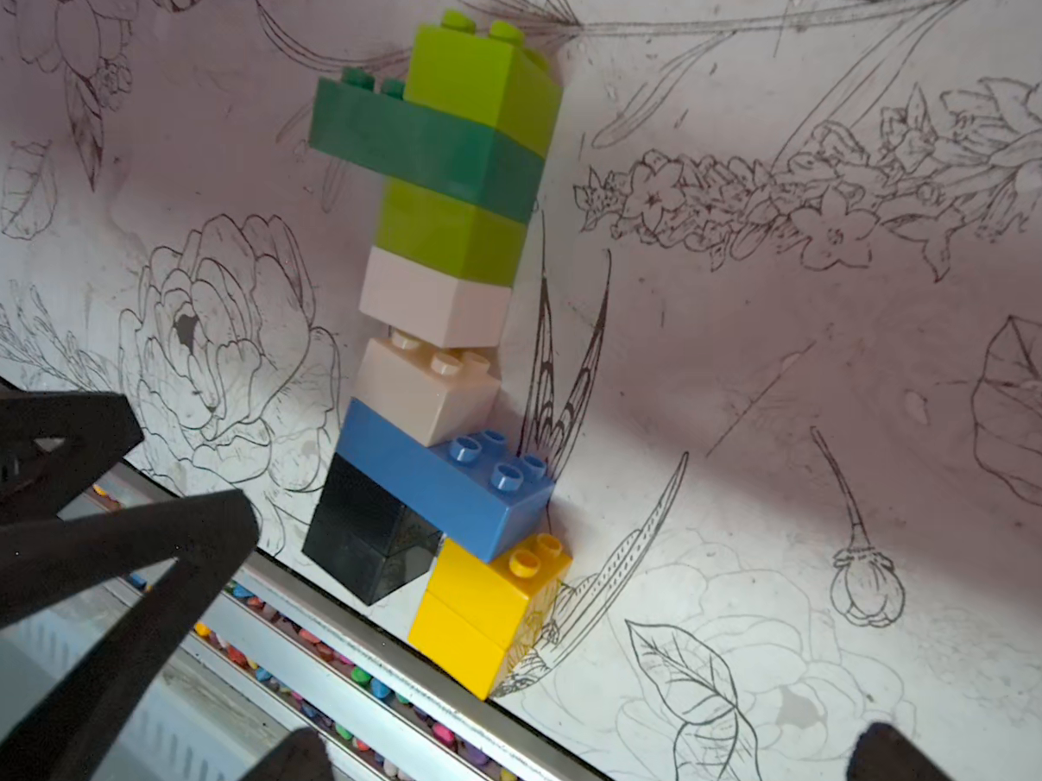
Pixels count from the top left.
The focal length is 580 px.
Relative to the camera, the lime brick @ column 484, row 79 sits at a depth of 16 cm.
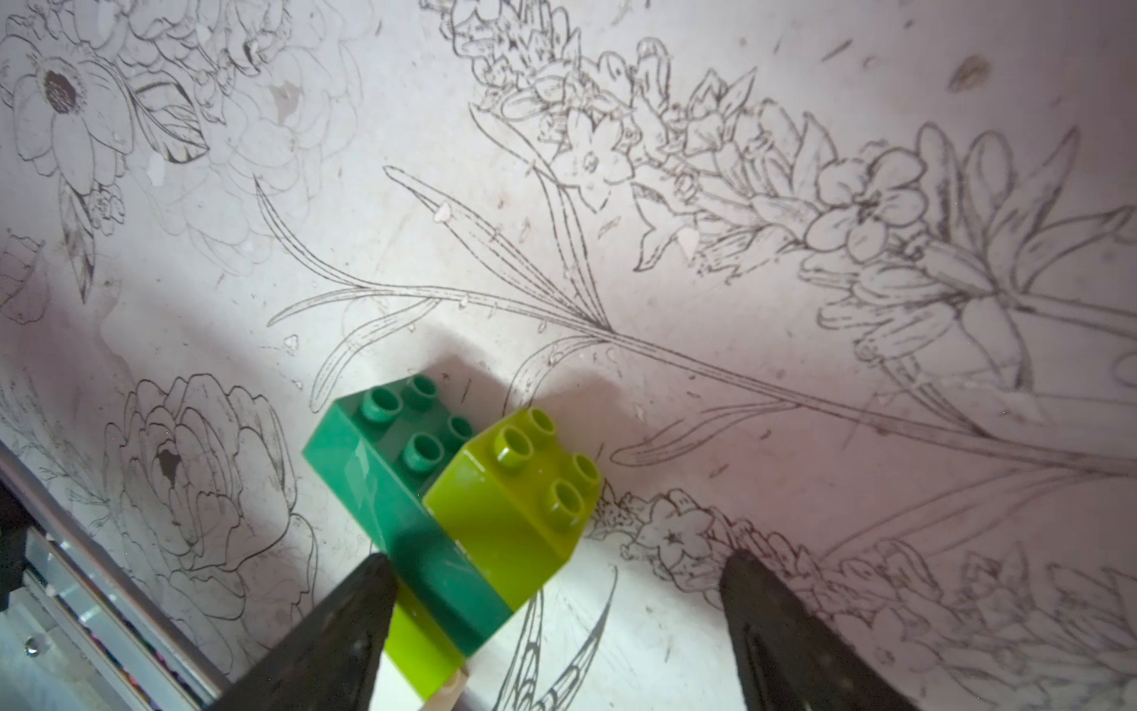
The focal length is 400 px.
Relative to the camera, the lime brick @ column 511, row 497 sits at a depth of 8 cm.
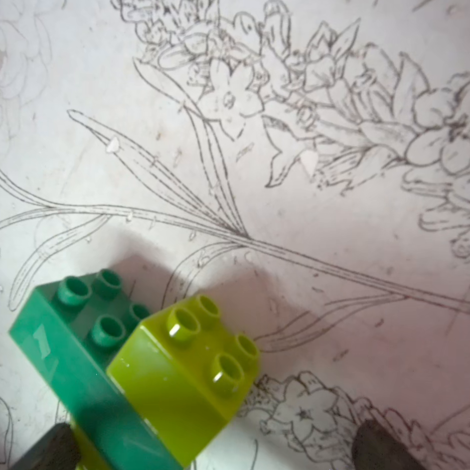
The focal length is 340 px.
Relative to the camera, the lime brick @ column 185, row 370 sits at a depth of 8 cm.
